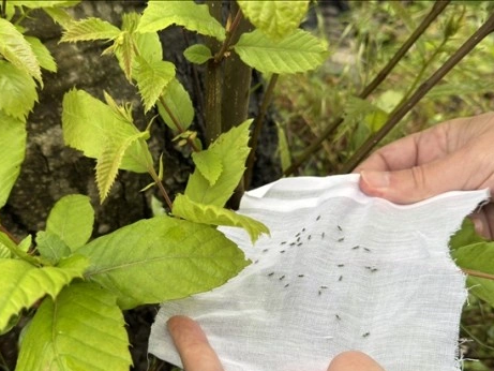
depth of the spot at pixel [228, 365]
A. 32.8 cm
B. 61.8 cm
A

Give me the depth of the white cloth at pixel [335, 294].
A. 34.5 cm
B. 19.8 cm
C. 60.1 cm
A

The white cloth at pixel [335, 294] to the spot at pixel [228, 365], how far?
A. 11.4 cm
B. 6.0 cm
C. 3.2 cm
B

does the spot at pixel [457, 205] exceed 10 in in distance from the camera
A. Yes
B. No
A

